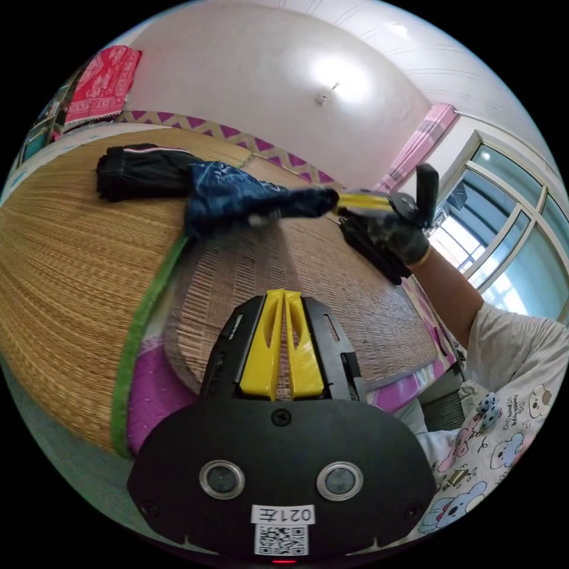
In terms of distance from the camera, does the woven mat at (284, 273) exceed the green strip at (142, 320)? yes
